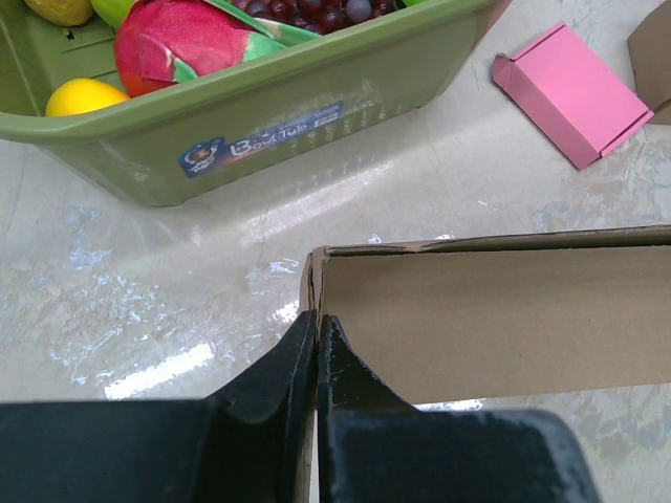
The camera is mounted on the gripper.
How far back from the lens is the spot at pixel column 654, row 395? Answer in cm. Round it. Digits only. 35
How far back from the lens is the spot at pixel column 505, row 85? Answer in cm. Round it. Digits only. 40
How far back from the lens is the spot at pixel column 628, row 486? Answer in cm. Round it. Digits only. 33
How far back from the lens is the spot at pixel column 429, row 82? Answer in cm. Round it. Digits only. 32
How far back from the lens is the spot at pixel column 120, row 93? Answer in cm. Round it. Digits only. 28
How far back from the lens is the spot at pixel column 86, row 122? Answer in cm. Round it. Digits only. 18
